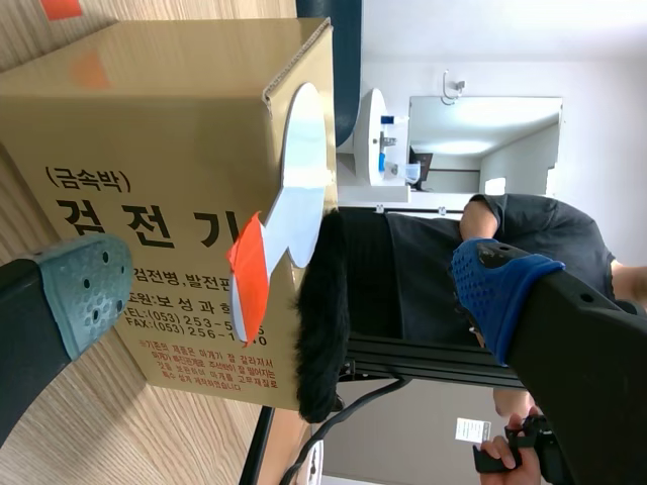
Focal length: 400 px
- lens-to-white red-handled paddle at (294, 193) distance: 14 cm
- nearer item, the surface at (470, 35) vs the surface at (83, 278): The surface at (83, 278)
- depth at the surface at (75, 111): 12 cm
